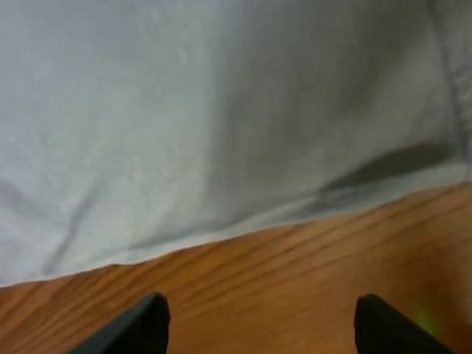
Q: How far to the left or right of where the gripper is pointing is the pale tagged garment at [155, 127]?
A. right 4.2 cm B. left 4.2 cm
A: B
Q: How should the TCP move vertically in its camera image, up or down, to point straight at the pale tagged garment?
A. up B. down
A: A
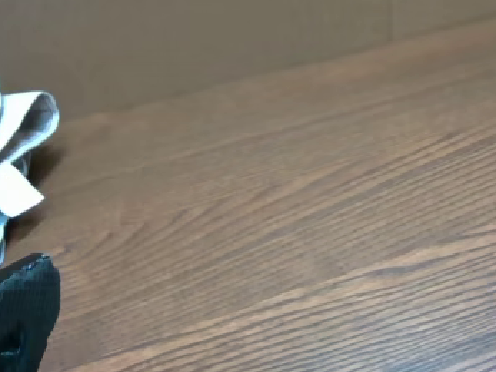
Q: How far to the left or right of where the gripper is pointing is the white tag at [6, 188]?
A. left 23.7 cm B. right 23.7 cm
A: A
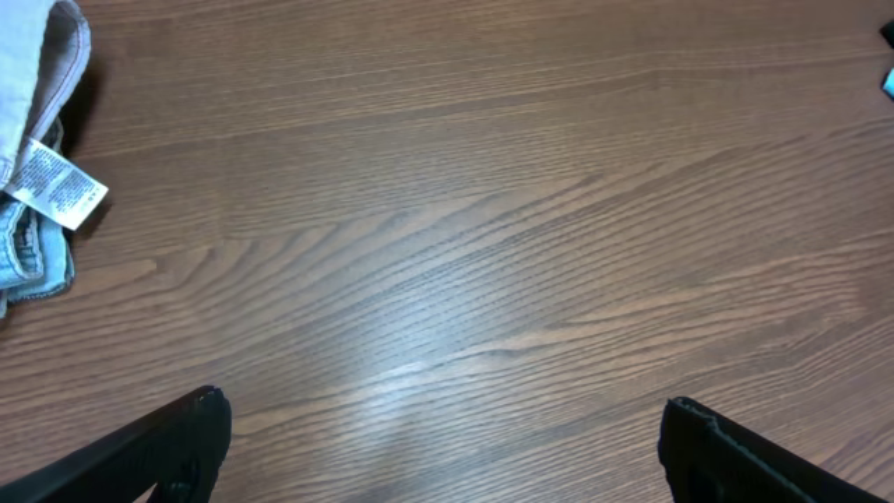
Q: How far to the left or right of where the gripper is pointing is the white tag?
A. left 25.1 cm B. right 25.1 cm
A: A
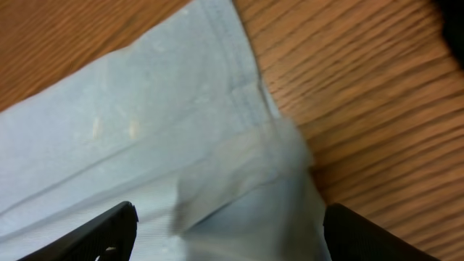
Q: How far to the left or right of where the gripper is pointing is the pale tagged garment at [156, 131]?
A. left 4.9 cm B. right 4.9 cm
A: A
